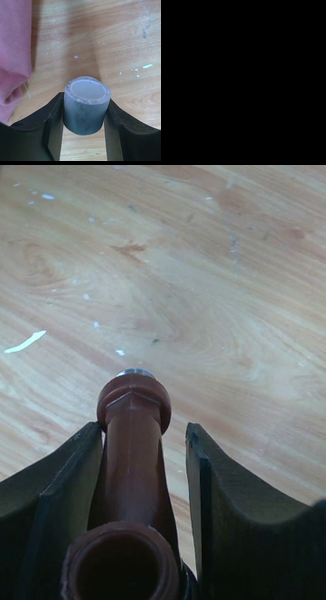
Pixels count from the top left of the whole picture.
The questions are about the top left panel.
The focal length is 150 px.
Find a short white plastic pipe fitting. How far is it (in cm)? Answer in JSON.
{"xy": [86, 114], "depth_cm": 10.7}
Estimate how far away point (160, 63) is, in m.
0.143
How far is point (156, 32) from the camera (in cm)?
12.9
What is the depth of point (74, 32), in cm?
13.3
